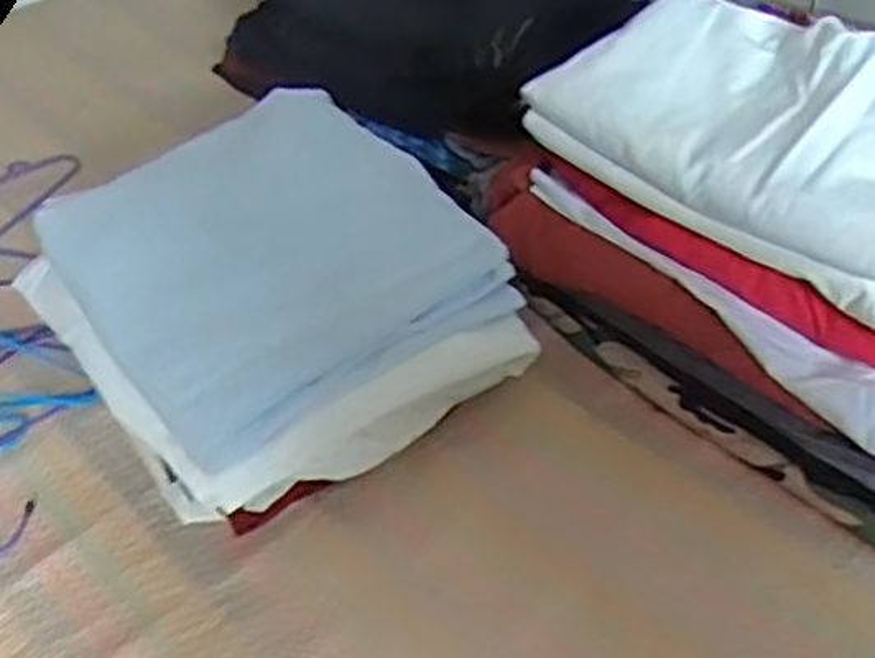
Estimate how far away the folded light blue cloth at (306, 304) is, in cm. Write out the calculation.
Endpoints: (107, 351), (430, 175)
Actual span ≈ 29.3 cm
Span in the image = √((430 − 107)² + (351 − 175)²) = 368 px
Focal length ≈ 940 px
Distance = focal length × actual span / span in the image = 940 × 29.3 / 368 = 74.8 cm
